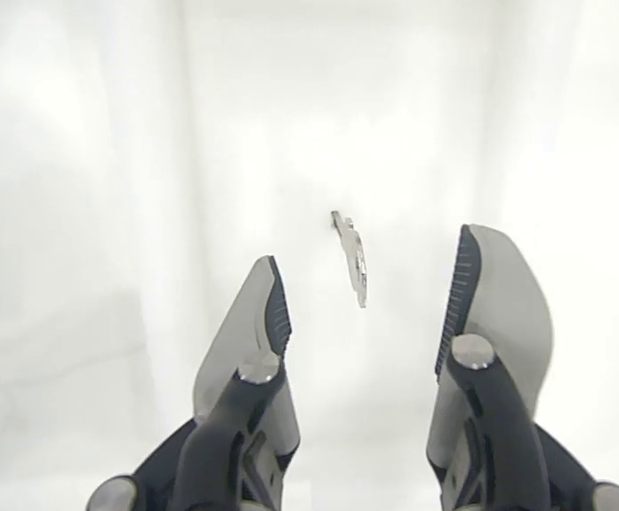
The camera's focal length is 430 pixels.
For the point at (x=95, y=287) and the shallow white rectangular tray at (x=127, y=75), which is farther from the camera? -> The point at (x=95, y=287)
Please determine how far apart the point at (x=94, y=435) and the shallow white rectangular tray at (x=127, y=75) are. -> Around 0.191 m
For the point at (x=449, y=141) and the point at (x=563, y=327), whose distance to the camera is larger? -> The point at (x=563, y=327)
